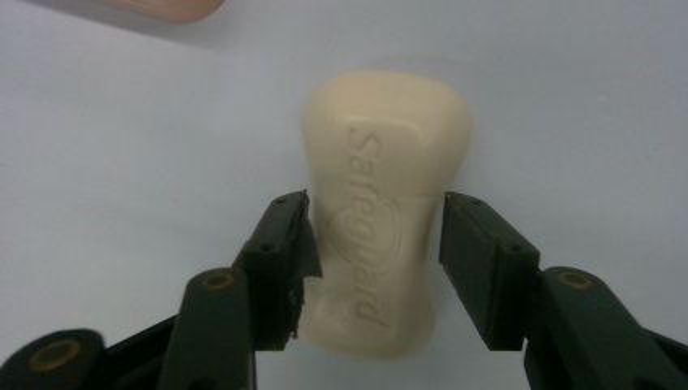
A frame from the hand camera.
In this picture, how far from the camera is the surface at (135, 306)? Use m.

0.164 m

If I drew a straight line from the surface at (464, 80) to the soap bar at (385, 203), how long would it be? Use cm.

6.3 cm

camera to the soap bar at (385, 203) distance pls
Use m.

0.096 m

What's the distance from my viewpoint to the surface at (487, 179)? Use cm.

13.3 cm

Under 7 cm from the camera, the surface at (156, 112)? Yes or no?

no

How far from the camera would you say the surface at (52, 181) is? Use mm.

155 mm

